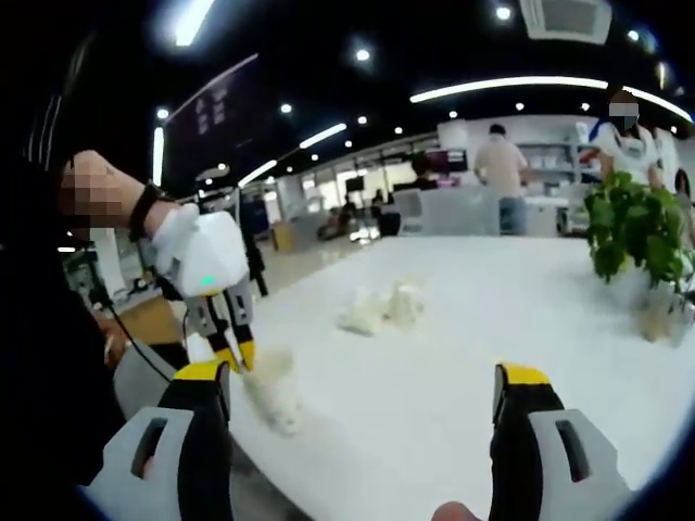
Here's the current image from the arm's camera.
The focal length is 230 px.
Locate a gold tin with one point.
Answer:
Not visible.
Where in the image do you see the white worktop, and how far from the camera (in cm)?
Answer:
(456, 357), 34.1 centimetres
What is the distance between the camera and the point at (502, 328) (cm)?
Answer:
37.6 centimetres.
